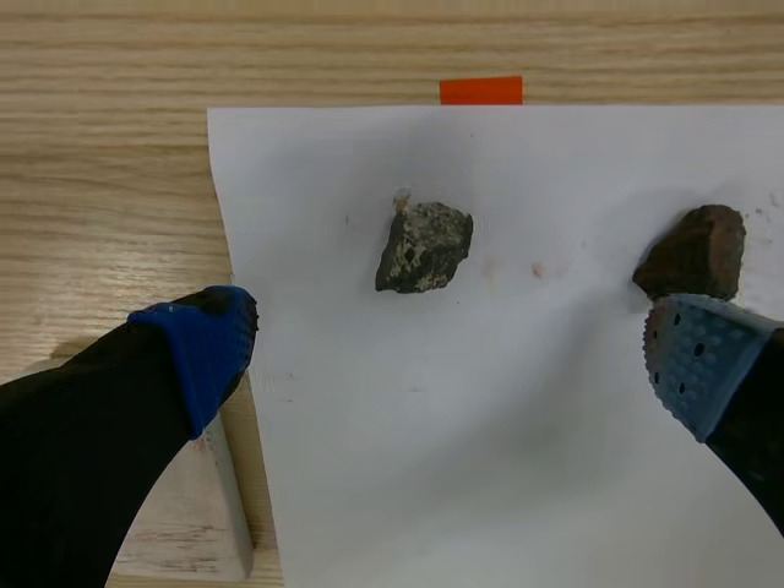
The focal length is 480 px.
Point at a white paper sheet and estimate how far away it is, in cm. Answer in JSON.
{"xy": [406, 464], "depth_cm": 17.6}
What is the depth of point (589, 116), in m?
0.120
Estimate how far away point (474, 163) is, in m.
0.127
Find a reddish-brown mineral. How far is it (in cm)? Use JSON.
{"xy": [696, 249], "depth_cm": 11.9}
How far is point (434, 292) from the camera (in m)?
0.144
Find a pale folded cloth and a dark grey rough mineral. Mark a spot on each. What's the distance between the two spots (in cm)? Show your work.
Pale folded cloth: pixel (184, 527), depth ≈ 18.0 cm
Dark grey rough mineral: pixel (423, 244), depth ≈ 11.6 cm
Offset in the image plane ≈ 13.1 cm
Depth offset = 18.0 - 11.6 = 6.4 cm
Total distance = sqrt(offset in the image plane^2 + depth offset^2) = sqrt(13.1^2 + 6.4^2) = 14.6 cm
